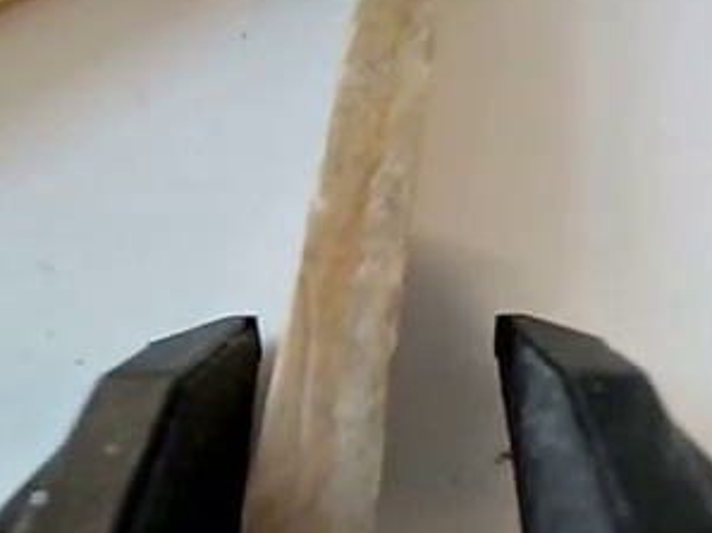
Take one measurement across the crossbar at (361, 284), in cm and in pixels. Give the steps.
Physical size ≈ 1.2 cm
Edges: (298, 276), (402, 290)
Size in pixels = sqrt((402 - 298)^2 + (290 - 276)^2) = 105 px
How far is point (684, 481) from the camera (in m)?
0.062
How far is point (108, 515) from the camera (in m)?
0.059
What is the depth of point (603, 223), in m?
0.120
